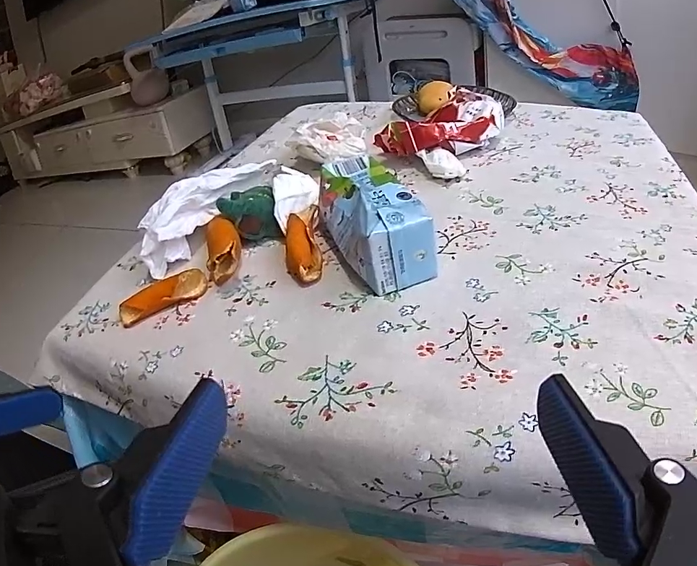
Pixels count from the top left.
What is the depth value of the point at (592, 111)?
It's 47.8 cm away.
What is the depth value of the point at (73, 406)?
It's 29.6 cm away.
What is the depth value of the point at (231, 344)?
It's 25.3 cm away.
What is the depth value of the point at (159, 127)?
It's 154.2 cm away.
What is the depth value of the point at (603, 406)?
It's 17.5 cm away.
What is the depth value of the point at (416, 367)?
It's 21.9 cm away.
